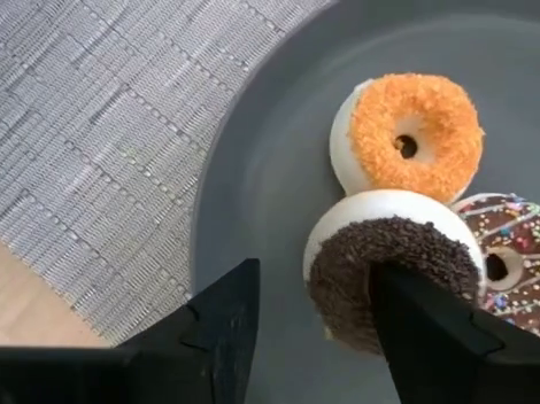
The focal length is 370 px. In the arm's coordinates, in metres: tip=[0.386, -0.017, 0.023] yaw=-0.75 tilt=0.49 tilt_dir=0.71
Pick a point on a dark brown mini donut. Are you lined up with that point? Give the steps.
Dark brown mini donut: pixel (341, 277)
Where the gripper would land: (304, 274)
Offset right in the image: about 0.008 m
Offset up in the image: about 0.000 m
Image right, in the arm's axes = (cos(yaw), sin(yaw)) = (cos(-0.75), sin(-0.75)) = (0.732, -0.682)
Image up, in the arm's axes = (-sin(yaw), cos(yaw)) = (0.682, 0.732)
Move = offset right * image right + offset up * image up = 0.008 * (0.732, -0.682) + 0.000 * (0.682, 0.732) = (0.006, -0.005) m
New position = tip + move = (0.386, -0.017) + (0.006, -0.005) = (0.392, -0.022) m
Length of the move = sqrt(0.006^2 + (-0.005)^2) = 0.008 m
Lined up (within 0.02 m)? 0.008 < 0.02, so yes
